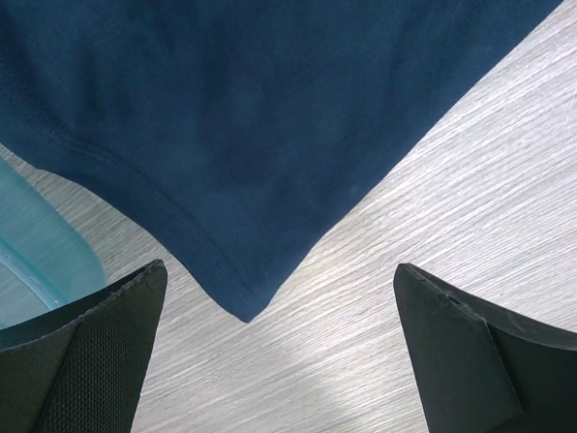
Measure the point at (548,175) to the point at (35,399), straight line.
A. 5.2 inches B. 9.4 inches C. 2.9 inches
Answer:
B
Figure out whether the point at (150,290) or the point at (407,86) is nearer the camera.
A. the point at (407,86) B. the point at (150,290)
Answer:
B
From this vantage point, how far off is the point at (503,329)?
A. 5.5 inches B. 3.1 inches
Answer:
B
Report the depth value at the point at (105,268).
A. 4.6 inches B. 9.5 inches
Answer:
B
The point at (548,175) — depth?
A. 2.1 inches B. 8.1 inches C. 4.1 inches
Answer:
B
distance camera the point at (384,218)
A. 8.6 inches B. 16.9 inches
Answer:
A
